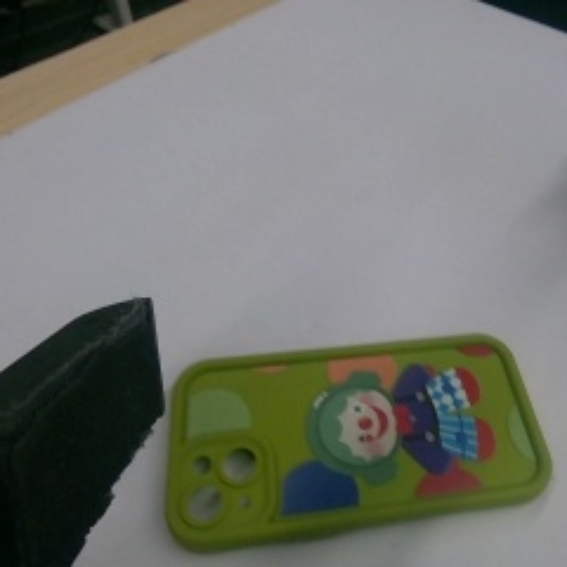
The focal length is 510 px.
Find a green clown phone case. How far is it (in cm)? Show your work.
Pixel: (334, 440)
Edge pixels: (171, 461), (531, 410)
Size in the image = sqrt((531 - 171)**2 + (461 - 410)**2) = 364 px
Physical size ~ 14.6 cm
Distance = focal length * physical size / size in the image = 510 * 14.6 / 364 = 20.5 cm
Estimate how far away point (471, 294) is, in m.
0.271
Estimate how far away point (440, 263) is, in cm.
28.3
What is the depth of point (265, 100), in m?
0.365
